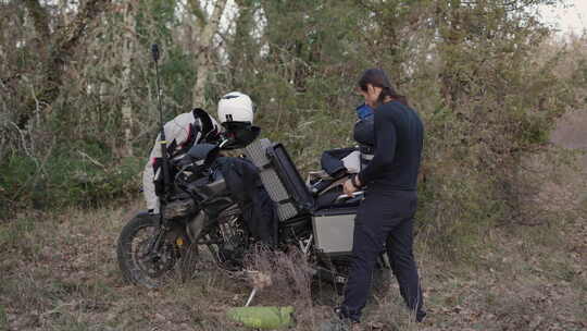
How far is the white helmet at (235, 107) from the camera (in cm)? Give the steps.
Endpoints: (217, 108), (253, 108)
Physical span ≈ 29.9 cm
Apparent span = 253 − 217 = 36 px
Focal length ≈ 1350 px
Depth = focal length × physical span ÷ apparent span = 1350 × 29.9 ÷ 36 = 1121.2 cm
